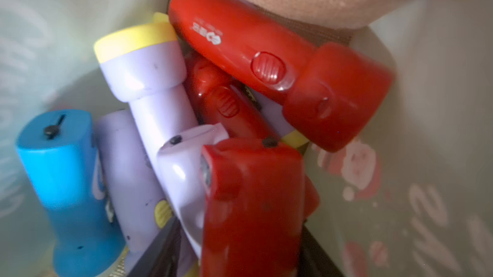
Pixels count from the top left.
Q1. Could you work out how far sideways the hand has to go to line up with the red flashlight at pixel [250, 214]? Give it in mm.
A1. 5 millimetres to the right

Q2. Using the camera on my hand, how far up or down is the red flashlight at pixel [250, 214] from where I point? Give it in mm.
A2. 31 millimetres up

